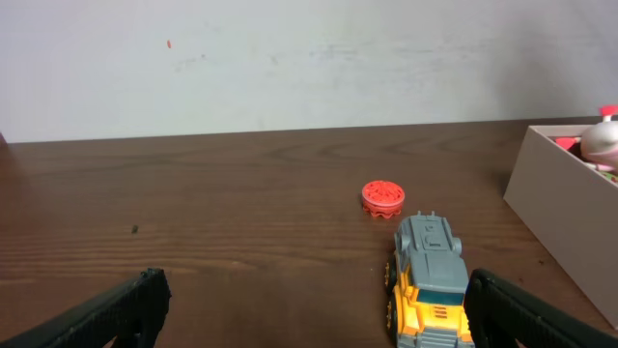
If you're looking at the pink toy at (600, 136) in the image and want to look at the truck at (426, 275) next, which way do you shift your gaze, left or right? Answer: Left
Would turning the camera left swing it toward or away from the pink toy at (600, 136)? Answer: Away from
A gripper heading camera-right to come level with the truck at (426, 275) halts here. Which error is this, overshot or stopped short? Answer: Stopped short
